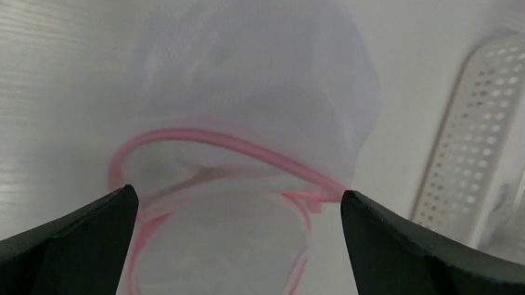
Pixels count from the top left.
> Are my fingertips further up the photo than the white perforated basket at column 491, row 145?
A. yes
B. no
B. no
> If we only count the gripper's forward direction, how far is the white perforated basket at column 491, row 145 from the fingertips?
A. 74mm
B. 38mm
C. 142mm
C. 142mm
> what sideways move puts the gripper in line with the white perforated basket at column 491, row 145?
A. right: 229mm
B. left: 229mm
A. right: 229mm
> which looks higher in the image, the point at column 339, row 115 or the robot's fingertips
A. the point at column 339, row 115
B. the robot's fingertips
A. the point at column 339, row 115
